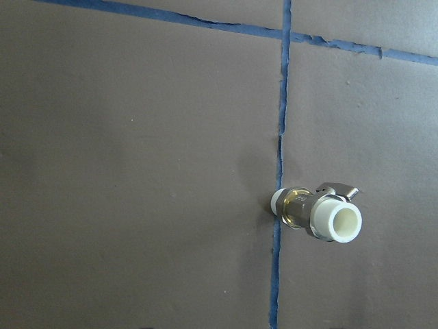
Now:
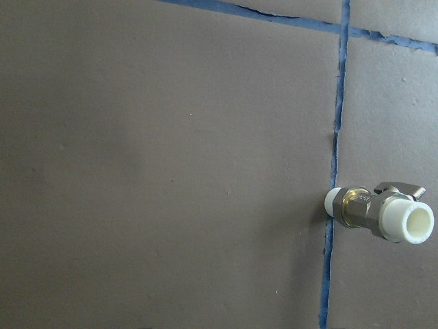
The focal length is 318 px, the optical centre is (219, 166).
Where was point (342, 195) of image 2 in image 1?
[283, 196]
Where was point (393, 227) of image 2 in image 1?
[322, 227]
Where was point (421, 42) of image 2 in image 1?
[364, 45]
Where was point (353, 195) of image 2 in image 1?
[294, 195]
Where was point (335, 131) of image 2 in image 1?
[279, 134]
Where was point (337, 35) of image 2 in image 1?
[279, 41]
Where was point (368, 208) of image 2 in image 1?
[303, 209]
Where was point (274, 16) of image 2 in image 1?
[214, 23]
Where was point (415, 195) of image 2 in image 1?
[348, 195]
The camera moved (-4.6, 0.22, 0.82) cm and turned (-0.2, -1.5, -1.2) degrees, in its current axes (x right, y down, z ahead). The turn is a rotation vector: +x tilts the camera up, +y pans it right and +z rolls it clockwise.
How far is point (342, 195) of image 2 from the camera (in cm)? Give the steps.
In image 1: (283, 196)
Lens distortion: small
Corrected for the turn = (283, 196) rotated by (0.2, 1.5, 1.2) degrees = (291, 196)
Disparity in x = 291 - 342 = -51 px
Pixels from centre = 291 - 219 = 72 px
Depth = (focal length * move right - pixels from centre * move ahead) / disparity = (318 * (-4.6) - 72 * 0.82) / (-51) = (-1462.8 - 59.04) / (-51) = -1521.84 / (-51) = 29.8 cm
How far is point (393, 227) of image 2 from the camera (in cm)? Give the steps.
In image 1: (322, 227)
Lens distortion: small
Corrected for the turn = (322, 227) rotated by (0.2, 1.5, 1.2) degrees = (330, 229)
Disparity in x = 330 - 393 = -63 px
Pixels from centre = 330 - 219 = 111 px
Depth = (focal length * move right - pixels from centre * move ahead) / disparity = (318 * (-4.6) - 111 * 0.82) / (-63) = (-1462.8 - 91.02) / (-63) = -1553.82 / (-63) = 24.7 cm
